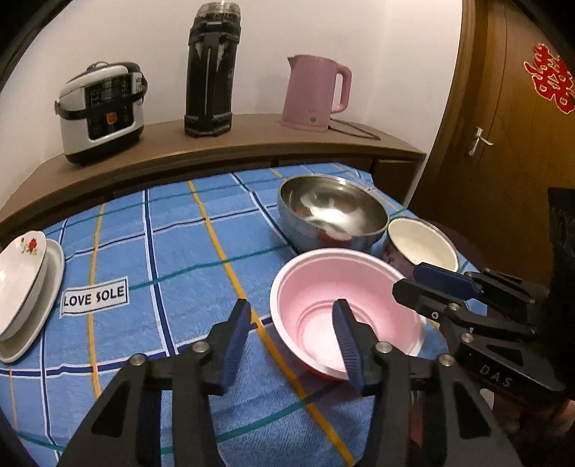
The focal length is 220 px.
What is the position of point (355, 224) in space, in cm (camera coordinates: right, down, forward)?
(8.2, -2.8, 26.4)

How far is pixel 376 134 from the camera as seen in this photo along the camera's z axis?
780 mm

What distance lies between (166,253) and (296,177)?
0.178 metres

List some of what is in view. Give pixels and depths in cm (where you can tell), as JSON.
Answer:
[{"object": "white enamel bowl", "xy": [421, 244], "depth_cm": 27.1}, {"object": "white plate", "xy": [40, 309]}, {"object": "pink kettle", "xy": [313, 93], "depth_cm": 49.0}, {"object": "wooden door", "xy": [503, 126]}, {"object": "rice cooker", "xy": [102, 111]}, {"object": "blue checked cloth", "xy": [180, 252], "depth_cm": 22.3}]

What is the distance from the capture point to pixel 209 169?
382mm

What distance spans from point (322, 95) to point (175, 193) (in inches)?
18.52

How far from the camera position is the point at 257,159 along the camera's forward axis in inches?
16.79

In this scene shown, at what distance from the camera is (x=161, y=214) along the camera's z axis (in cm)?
26.0

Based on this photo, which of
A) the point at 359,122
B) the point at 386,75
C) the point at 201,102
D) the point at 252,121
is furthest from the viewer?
the point at 359,122

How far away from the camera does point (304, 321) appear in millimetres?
172

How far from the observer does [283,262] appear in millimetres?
239

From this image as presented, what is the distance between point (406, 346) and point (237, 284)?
0.158 meters

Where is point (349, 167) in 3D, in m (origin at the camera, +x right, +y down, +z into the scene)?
(0.152, -0.203, 0.521)

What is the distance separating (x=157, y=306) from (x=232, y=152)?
318mm

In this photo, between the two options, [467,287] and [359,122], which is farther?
[359,122]

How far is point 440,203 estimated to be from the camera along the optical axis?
0.913 meters

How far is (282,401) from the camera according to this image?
0.131m

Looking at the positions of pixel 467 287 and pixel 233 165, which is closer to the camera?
pixel 467 287
